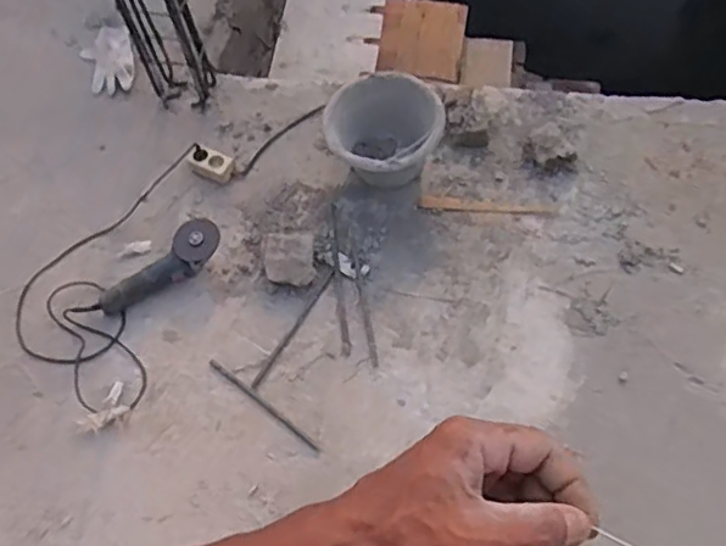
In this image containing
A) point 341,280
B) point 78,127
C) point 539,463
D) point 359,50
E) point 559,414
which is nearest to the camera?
point 539,463

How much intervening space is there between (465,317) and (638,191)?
489mm

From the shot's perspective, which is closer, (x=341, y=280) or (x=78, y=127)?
(x=341, y=280)

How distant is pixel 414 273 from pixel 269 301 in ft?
1.03

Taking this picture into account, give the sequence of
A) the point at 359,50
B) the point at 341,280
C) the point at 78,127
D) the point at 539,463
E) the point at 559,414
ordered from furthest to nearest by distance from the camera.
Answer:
the point at 359,50 → the point at 78,127 → the point at 341,280 → the point at 559,414 → the point at 539,463

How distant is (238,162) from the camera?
1677mm

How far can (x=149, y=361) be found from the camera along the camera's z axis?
150.2 centimetres

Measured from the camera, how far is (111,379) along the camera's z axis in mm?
1483

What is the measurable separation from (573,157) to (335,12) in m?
0.89

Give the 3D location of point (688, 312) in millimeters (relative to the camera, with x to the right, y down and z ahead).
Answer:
(666, 81, 1480)

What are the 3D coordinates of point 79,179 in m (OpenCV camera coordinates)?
(-0.659, -0.217, 1.685)

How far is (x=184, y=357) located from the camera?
1.50 m

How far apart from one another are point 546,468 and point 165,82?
1.58 metres

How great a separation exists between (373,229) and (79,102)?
0.81m

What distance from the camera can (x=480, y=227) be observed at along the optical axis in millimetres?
1578

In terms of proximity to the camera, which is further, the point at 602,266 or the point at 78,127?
the point at 78,127

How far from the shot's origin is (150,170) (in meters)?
1.73

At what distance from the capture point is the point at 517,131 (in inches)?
66.42

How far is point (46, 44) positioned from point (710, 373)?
1718 millimetres

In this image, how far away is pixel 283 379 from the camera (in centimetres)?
147.7

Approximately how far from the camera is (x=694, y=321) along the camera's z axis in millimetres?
1469

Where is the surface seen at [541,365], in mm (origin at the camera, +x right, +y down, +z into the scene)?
(356, 184, 1444)

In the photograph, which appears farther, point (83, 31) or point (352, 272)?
point (83, 31)
